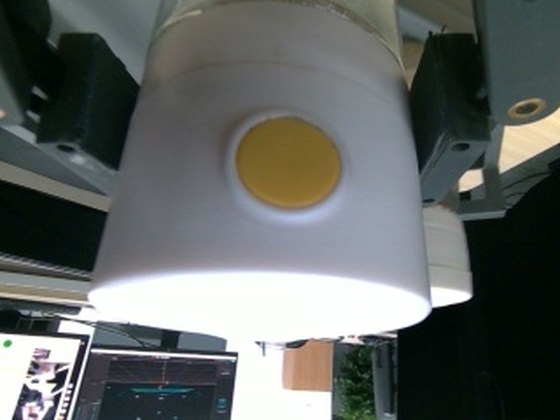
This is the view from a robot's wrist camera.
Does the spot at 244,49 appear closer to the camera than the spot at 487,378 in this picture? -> yes
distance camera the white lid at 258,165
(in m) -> 0.057 m
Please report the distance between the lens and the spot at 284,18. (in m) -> 0.068 m
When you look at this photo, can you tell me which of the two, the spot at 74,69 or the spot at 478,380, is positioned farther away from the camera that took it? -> the spot at 478,380
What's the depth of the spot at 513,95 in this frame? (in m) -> 0.059 m
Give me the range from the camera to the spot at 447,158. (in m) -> 0.073 m
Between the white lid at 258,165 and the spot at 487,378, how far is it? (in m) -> 1.645 m
